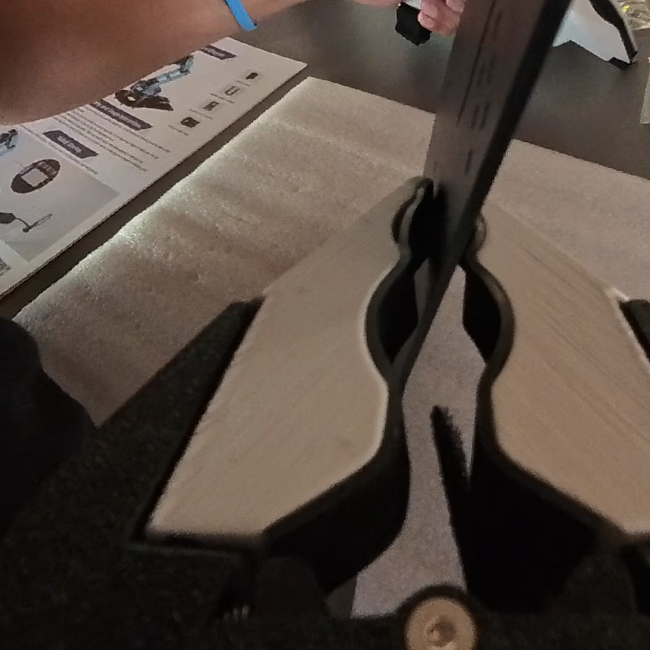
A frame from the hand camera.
(1) Can you tell how far the point at (383, 585) is from the camera? Reply in plain English.
Solution: 23.5 cm or so.
(2) What's the range from the camera to the point at (575, 405)? Reply in plain English.
Solution: It's roughly 7.4 cm from the lens.
(3) how far away is the point at (217, 525) from the point at (434, 299)
Reply in plain English.
Solution: Best guess: 6.1 cm.
(4) camera to the point at (482, 450) distance pls
Reply in plain English.
Solution: Roughly 7.3 cm.
(5) Could you check if the point at (296, 173) is closer to the camera than 93 cm? Write 1 for yes and 0 for no.
Solution: 1
(6) distance camera the point at (217, 525)
Reply in plain English.
Solution: Roughly 7.1 cm from the viewpoint.
(7) Who's closer to the camera, the point at (188, 548) or the point at (434, 299)? Reply in plain English.
Solution: The point at (188, 548), I think.
(8) Can you estimate how far the point at (188, 548) is from the point at (575, 405)? Reply in plain English.
Solution: Looks like 4.7 cm.
